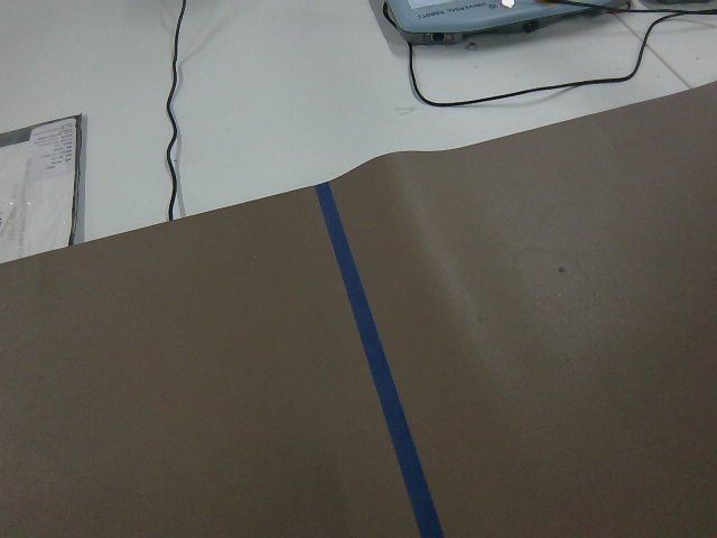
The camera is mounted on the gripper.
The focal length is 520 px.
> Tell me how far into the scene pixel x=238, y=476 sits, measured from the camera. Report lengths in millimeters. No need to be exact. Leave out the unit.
259
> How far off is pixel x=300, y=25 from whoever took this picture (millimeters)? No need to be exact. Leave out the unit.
668
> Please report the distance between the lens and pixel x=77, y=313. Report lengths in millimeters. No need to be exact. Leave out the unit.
321
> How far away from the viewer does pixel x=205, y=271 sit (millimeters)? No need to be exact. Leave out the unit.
331
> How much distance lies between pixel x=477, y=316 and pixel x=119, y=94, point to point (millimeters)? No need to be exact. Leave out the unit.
528
